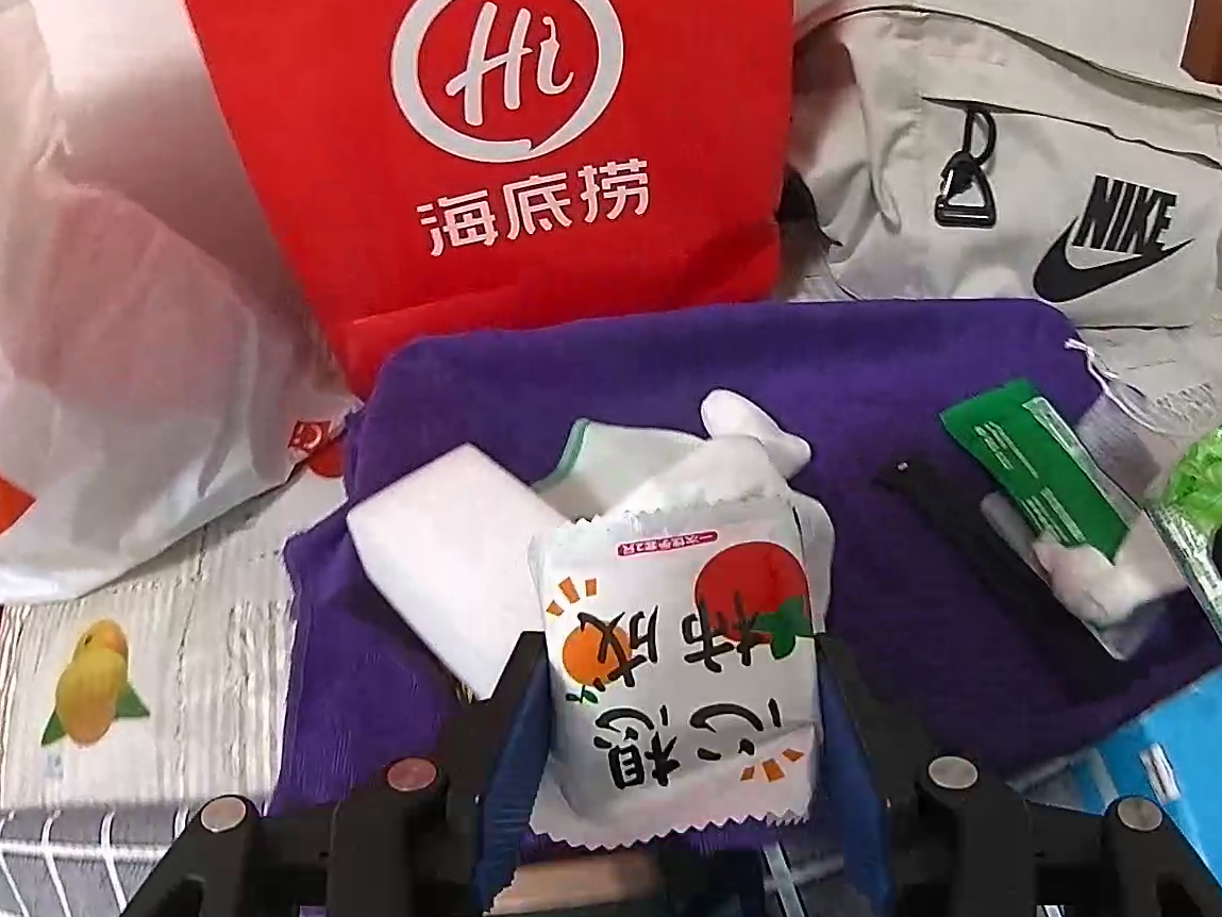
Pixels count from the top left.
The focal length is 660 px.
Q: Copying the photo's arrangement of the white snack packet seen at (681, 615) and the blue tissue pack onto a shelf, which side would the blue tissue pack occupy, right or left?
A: Right
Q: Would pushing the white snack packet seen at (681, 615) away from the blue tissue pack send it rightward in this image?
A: No
